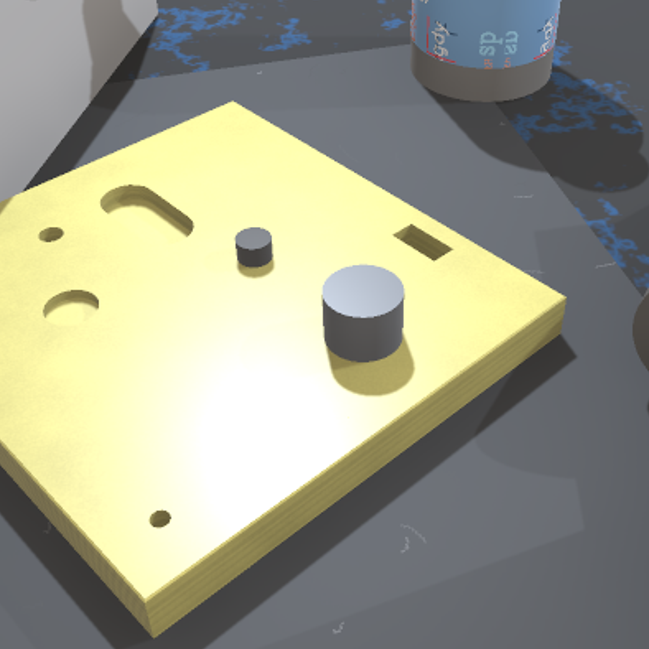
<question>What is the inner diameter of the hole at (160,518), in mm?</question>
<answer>5 mm.</answer>
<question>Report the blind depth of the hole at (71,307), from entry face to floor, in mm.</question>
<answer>3 mm.</answer>
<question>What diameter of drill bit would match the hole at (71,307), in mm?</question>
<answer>16 mm.</answer>
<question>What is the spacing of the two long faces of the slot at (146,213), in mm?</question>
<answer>18 mm.</answer>
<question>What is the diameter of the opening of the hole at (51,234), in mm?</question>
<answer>8 mm.</answer>
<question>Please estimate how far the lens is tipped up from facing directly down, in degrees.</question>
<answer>48 deg.</answer>
